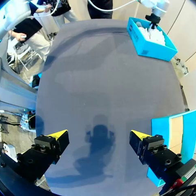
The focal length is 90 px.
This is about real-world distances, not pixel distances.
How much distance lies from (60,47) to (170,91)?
2.741 feet

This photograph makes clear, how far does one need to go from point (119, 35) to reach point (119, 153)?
783 mm

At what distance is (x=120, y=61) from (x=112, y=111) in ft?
0.99

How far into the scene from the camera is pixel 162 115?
0.38 metres

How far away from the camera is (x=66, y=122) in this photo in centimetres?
39.1

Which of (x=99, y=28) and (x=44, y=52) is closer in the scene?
(x=99, y=28)

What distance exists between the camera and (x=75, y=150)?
0.35m

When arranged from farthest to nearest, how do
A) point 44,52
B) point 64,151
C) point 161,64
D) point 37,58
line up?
point 37,58
point 44,52
point 161,64
point 64,151

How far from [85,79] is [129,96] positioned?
0.797 feet

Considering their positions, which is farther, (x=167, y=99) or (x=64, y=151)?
(x=167, y=99)

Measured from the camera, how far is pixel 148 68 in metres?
0.45

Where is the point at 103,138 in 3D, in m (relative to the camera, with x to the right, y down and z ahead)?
(0.023, 0.186, 0.368)

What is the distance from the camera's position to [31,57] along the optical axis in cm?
151.6

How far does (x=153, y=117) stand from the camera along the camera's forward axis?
0.38 meters

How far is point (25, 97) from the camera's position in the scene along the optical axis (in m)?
0.57

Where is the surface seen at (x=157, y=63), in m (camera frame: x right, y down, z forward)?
(0.415, -0.249, 0.462)

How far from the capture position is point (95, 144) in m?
0.36
